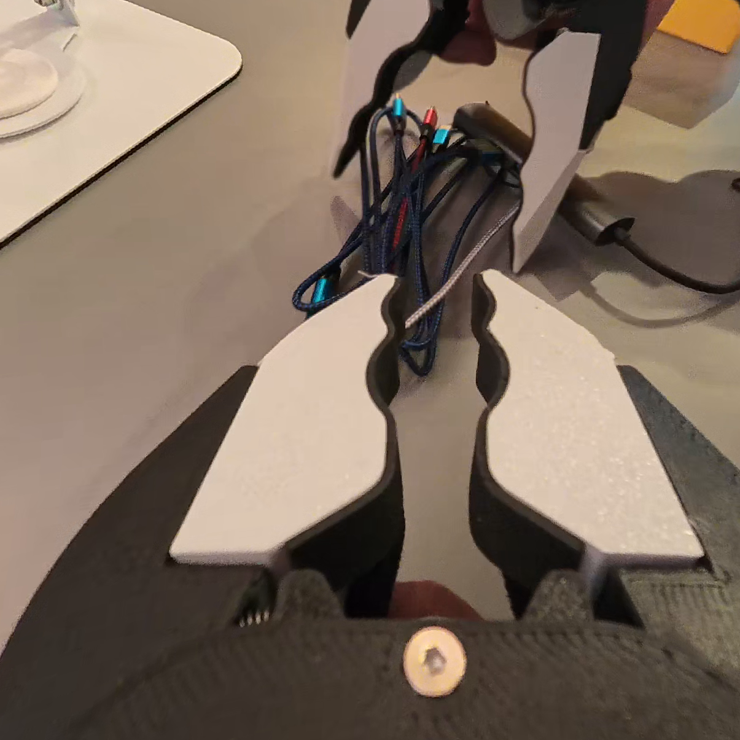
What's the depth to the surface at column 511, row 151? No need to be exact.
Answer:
It's about 24 centimeters away.
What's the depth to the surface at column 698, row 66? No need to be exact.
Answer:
It's about 32 centimeters away.
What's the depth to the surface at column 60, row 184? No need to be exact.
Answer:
It's about 25 centimeters away.
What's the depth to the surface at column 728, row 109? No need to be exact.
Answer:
It's about 30 centimeters away.
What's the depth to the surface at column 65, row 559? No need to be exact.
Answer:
It's about 7 centimeters away.
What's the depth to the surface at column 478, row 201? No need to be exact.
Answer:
It's about 24 centimeters away.
